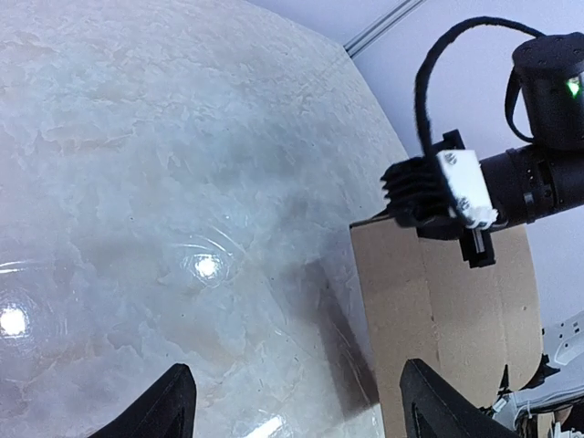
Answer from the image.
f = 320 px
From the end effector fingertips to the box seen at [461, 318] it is 22.0 centimetres.
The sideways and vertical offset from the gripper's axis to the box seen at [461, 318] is 14.9 centimetres right and 10.3 centimetres down.
